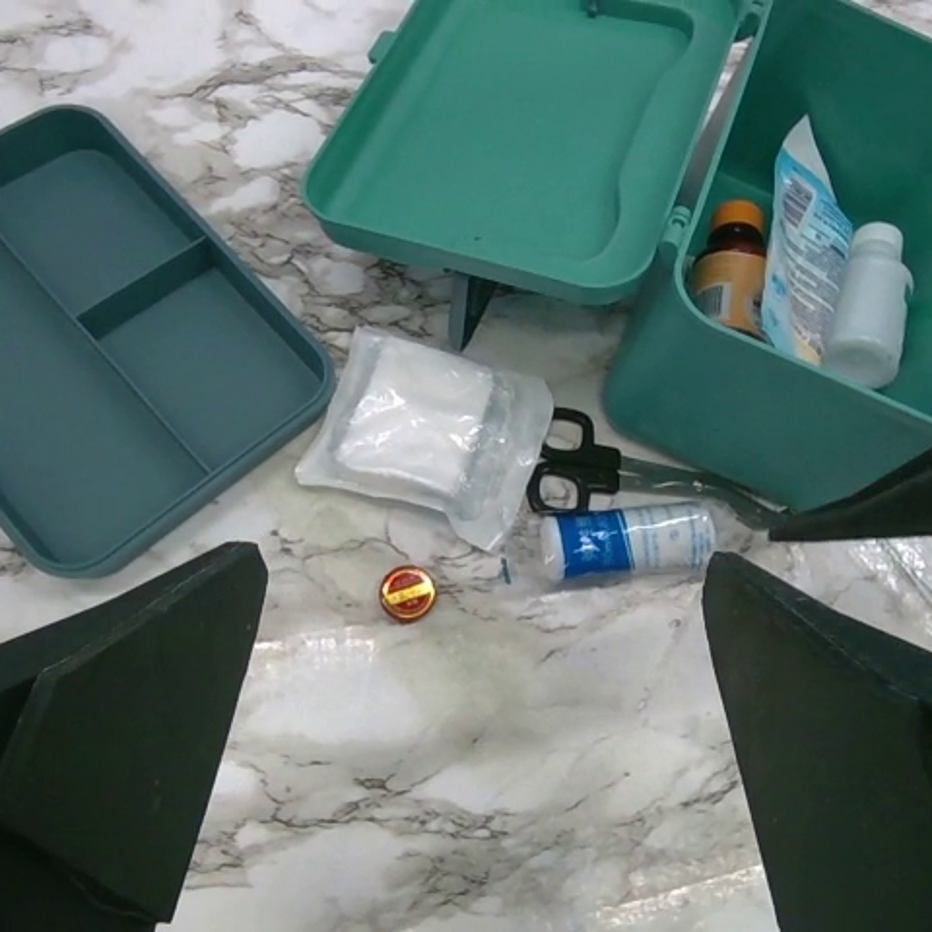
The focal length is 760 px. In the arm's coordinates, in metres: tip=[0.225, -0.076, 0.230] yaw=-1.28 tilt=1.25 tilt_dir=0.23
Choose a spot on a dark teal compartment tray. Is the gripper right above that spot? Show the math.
Dark teal compartment tray: at (99, 367)
Going straight down, the gripper lands at: (409, 686)
Offset right in the picture ≈ -0.158 m
Offset up in the picture ≈ 0.148 m
Picture right, in the arm's axes = (cos(yaw), sin(yaw)) = (cos(-1.28), sin(-1.28)) = (0.287, -0.958)
Picture up, in the arm's axes = (-sin(yaw), cos(yaw)) = (0.958, 0.287)
Move = offset right · picture right + offset up · picture up = -0.158 · (0.287, -0.958) + 0.148 · (0.958, 0.287) = (0.096, 0.194) m
Target = tip + move = (0.225, -0.076) + (0.096, 0.194) = (0.321, 0.118) m
Distance to move = √(0.096² + 0.194²) = 0.216 m
Lined up (within 0.02 m)? 0.216 ≥ 0.02, so no
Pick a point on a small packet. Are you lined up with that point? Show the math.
Small packet: at (432, 428)
Going straight down, the gripper lands at: (409, 686)
Offset right in the picture ≈ 0.004 m
Offset up in the picture ≈ 0.119 m
Picture right, in the arm's axes = (cos(yaw), sin(yaw)) = (cos(-1.28), sin(-1.28)) = (0.287, -0.958)
Picture up, in the arm's axes = (-sin(yaw), cos(yaw)) = (0.958, 0.287)
Move = offset right · picture right + offset up · picture up = 0.004 · (0.287, -0.958) + 0.119 · (0.958, 0.287) = (0.115, 0.030) m
Target = tip + move = (0.225, -0.076) + (0.115, 0.030) = (0.340, -0.046) m
Distance to move = √(0.115² + 0.030²) = 0.119 m
Lined up (within 0.02 m)? 0.119 ≥ 0.02, so no
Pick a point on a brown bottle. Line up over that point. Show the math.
Brown bottle: at (729, 272)
Going straight down, the gripper lands at: (409, 686)
Offset right in the picture ≈ 0.150 m
Offset up in the picture ≈ 0.200 m
Picture right, in the arm's axes = (cos(yaw), sin(yaw)) = (cos(-1.28), sin(-1.28)) = (0.287, -0.958)
Picture up, in the arm's axes = (-sin(yaw), cos(yaw)) = (0.958, 0.287)
Move = offset right · picture right + offset up · picture up = 0.150 · (0.287, -0.958) + 0.200 · (0.958, 0.287) = (0.235, -0.086) m
Target = tip + move = (0.225, -0.076) + (0.235, -0.086) = (0.460, -0.162) m
Distance to move = √(0.235² + (-0.086)²) = 0.250 m
Lined up to begin with (within 0.02 m)? 0.250 ≥ 0.02, so no
